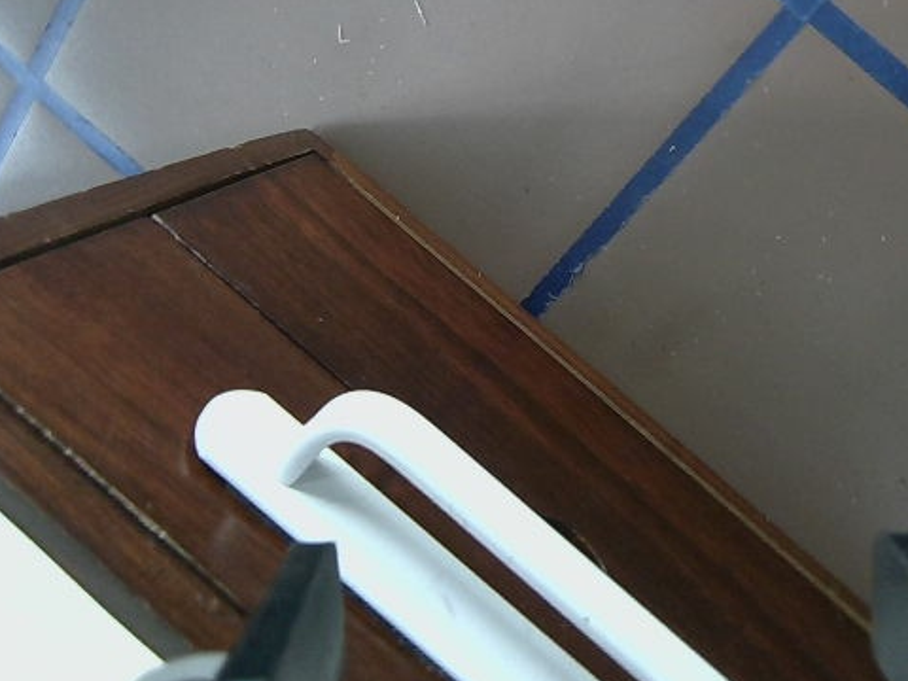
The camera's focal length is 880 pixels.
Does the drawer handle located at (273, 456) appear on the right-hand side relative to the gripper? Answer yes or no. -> No.
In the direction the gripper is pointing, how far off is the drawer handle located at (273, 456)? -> 49 mm.
